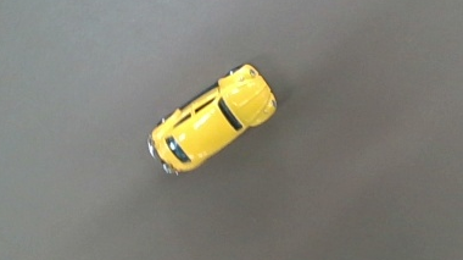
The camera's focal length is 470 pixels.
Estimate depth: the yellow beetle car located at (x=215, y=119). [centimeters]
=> 37.2 cm
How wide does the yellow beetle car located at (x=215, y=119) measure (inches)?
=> 1.8 in
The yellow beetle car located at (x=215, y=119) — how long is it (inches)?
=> 4.4 in
